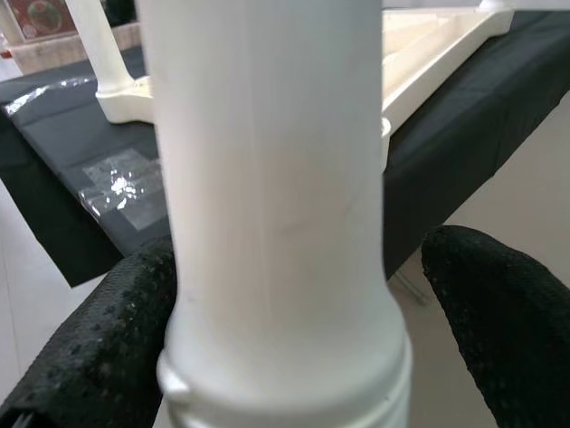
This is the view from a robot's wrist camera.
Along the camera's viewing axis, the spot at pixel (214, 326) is 2.5 in out.
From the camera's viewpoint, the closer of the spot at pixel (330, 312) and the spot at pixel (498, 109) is the spot at pixel (330, 312).
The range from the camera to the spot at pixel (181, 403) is 2.5 in.
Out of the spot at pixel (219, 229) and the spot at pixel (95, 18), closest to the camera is the spot at pixel (219, 229).
